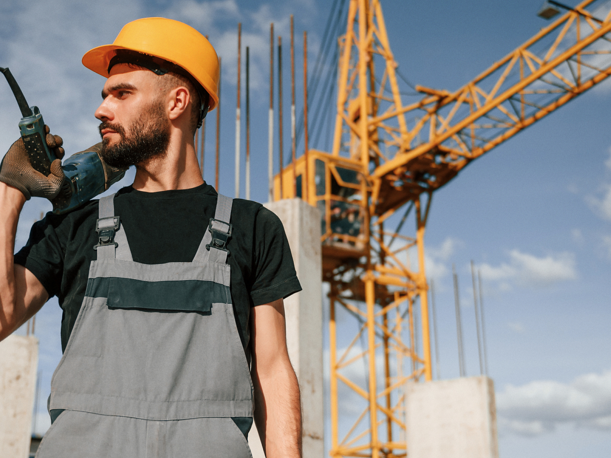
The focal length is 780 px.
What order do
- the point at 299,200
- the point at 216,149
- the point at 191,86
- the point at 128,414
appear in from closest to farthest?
the point at 128,414
the point at 191,86
the point at 299,200
the point at 216,149

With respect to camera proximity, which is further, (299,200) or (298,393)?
(299,200)

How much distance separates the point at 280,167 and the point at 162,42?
6784mm

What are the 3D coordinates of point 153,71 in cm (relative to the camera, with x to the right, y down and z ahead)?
(-42, -44, 213)

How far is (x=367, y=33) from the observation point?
21.3m

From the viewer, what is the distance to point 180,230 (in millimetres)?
1970

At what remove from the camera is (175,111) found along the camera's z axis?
216 centimetres

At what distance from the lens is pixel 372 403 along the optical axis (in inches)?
736

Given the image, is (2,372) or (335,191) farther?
(335,191)

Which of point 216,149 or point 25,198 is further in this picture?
point 216,149

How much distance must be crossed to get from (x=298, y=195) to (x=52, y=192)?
16282 millimetres

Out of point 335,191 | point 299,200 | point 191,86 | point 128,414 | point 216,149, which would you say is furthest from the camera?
point 335,191

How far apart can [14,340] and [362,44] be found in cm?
1477

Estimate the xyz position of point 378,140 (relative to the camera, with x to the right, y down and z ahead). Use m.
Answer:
(1.89, -2.33, 20.25)

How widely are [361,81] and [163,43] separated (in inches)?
737

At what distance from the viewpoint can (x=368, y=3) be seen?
70.7 feet

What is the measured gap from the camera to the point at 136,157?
2090 millimetres

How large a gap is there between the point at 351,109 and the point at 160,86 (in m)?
18.8

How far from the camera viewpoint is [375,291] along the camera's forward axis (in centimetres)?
1981

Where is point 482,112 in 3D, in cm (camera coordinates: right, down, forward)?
(429, -284, 1873)

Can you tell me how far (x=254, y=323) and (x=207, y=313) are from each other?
191 millimetres

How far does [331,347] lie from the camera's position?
19.3m

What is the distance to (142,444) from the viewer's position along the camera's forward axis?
5.56 ft
